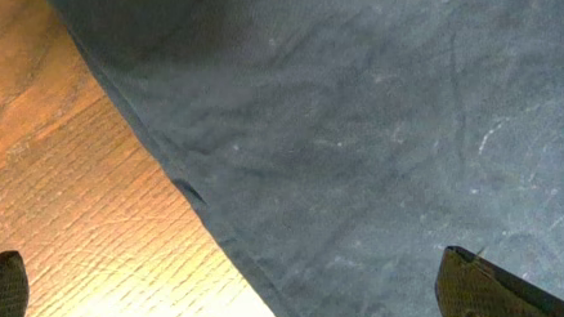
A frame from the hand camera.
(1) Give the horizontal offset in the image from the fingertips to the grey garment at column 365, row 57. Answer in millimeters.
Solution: It's 68 millimeters right.
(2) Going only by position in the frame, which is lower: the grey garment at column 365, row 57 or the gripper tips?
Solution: In the frame, the gripper tips appear lower than the grey garment at column 365, row 57.
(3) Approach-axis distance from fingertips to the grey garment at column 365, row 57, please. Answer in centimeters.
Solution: About 13.5 centimeters along the axis.
